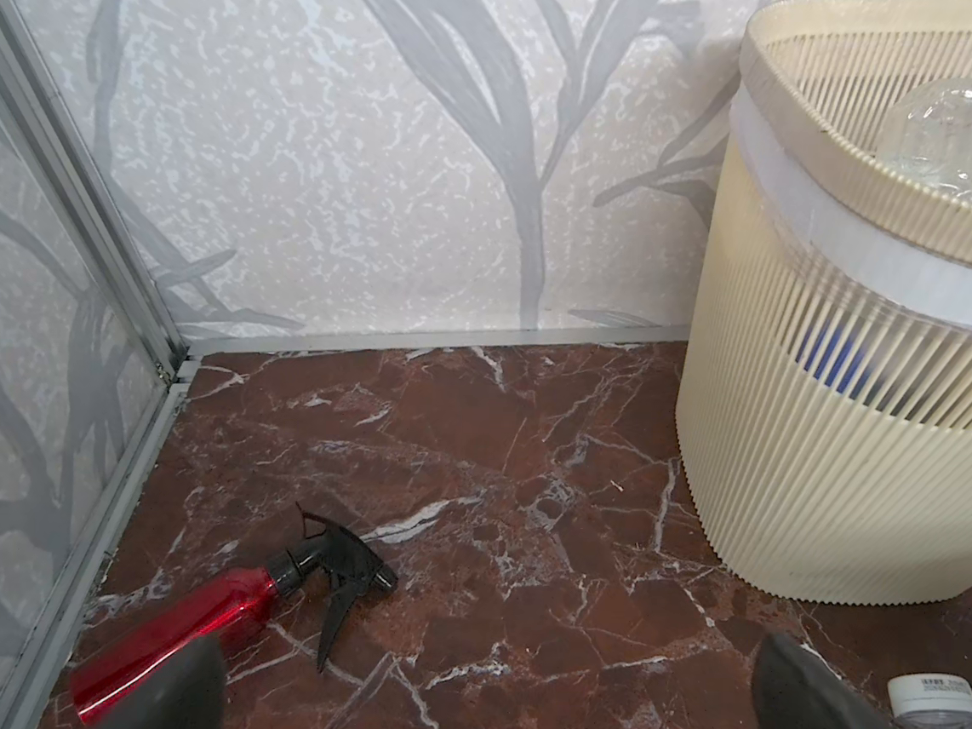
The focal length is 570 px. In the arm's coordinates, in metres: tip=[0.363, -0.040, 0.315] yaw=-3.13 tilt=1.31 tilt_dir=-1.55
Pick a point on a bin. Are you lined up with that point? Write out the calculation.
Bin: pixel (951, 364)
Going straight down, the gripper lands: below the picture
Offset right in the picture ≈ 0.190 m
Offset up in the picture ≈ 0.129 m
Picture right, in the arm's axes = (cos(yaw), sin(yaw)) = (cos(-3.13), sin(-3.13)) = (-1.000, -0.012)
Picture up, in the arm's axes = (-sin(yaw), cos(yaw)) = (0.012, -1.000)
Move = offset right × picture right + offset up × picture up = 0.190 × (-1.000, -0.012) + 0.129 × (0.012, -1.000) = (-0.188, -0.131) m
Goal = tip + move = (0.363, -0.040) + (-0.188, -0.131) = (0.175, -0.171) m
Length of the move = √((-0.188)² + (-0.131)²) = 0.229 m
Lined up (within 0.02 m)? 0.229 ≥ 0.02, so no
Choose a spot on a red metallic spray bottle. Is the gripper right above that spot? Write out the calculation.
Red metallic spray bottle: pixel (231, 606)
Going straight down, the gripper lands: below the picture
Offset right in the picture ≈ -0.165 m
Offset up in the picture ≈ 0.137 m
Picture right, in the arm's axes = (cos(yaw), sin(yaw)) = (cos(-3.13), sin(-3.13)) = (-1.000, -0.012)
Picture up, in the arm's axes = (-sin(yaw), cos(yaw)) = (0.012, -1.000)
Move = offset right × picture right + offset up × picture up = -0.165 × (-1.000, -0.012) + 0.137 × (0.012, -1.000) = (0.167, -0.135) m
Goal = tip + move = (0.363, -0.040) + (0.167, -0.135) = (0.530, -0.175) m
Length of the move = √(0.167² + (-0.135)²) = 0.215 m
Lined up (within 0.02 m)? 0.215 ≥ 0.02, so no
